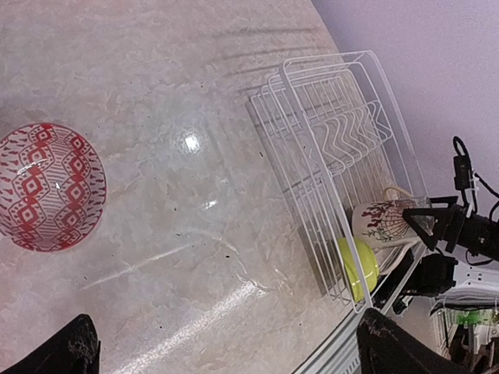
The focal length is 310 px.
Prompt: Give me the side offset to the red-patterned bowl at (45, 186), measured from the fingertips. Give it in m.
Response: Left 0.183 m

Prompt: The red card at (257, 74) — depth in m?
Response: I don't see a red card.

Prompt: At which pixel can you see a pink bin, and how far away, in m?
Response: I can't tell, because I don't see any pink bin.

